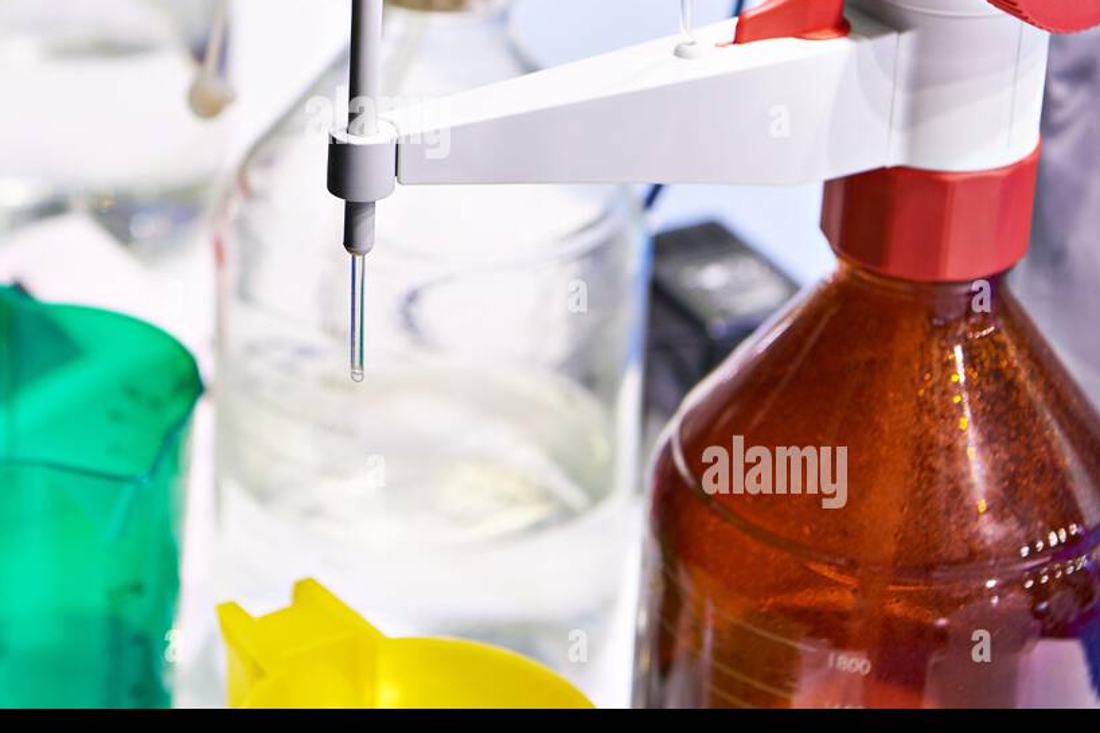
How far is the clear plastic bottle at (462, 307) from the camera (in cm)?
63.8
